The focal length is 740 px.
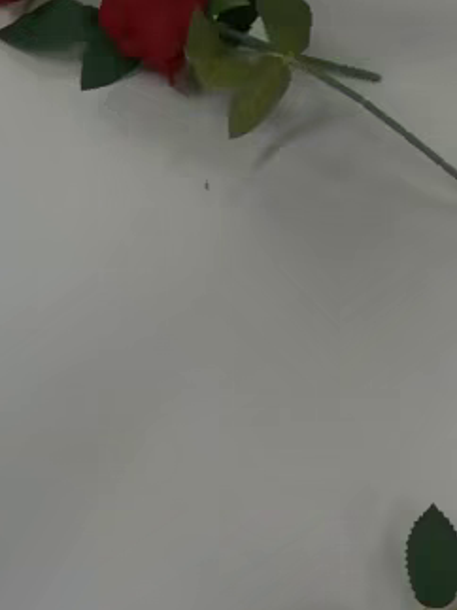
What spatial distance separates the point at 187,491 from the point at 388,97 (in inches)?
12.70

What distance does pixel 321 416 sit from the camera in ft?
1.324

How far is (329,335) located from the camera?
42.9 centimetres

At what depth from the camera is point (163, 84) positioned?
0.518 meters

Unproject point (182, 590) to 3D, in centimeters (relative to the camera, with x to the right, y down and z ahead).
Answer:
(-2.1, 13.3, 35.5)

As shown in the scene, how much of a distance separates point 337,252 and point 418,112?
0.483 ft

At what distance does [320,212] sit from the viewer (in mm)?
473

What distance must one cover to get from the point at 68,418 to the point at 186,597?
0.107 metres

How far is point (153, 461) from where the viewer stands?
385 millimetres

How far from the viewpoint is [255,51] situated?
19.57 inches

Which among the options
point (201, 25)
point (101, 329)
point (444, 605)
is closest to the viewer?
point (444, 605)

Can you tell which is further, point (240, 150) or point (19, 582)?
point (240, 150)

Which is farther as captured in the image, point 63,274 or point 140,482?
point 63,274

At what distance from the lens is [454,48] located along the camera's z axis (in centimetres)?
56.9

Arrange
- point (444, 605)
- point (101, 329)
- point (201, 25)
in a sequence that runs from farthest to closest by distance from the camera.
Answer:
point (201, 25) > point (101, 329) > point (444, 605)

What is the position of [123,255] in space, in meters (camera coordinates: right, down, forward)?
(-0.061, -0.029, 0.445)

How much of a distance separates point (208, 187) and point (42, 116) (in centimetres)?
12.1

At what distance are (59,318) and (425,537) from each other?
0.225 meters

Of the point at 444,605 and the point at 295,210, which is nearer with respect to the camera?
the point at 444,605

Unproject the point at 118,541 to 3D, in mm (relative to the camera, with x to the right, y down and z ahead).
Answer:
(-52, 112, 364)

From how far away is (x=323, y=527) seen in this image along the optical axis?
373 millimetres

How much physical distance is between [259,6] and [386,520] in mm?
308

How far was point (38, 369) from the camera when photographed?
0.405 metres
